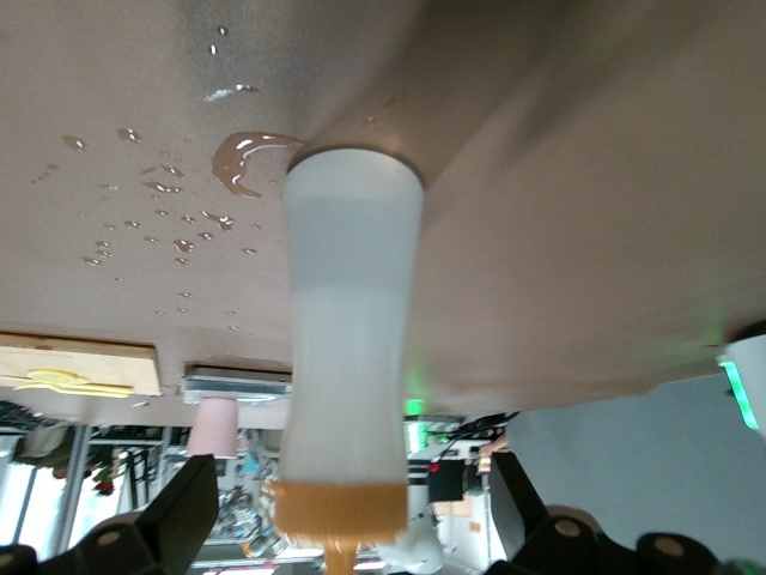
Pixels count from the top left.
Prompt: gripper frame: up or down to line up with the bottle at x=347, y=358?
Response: Up.

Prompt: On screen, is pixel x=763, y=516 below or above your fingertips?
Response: Below.

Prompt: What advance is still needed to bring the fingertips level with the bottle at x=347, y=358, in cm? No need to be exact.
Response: 3 cm.

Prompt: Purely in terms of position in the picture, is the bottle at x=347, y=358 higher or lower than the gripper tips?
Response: Higher.

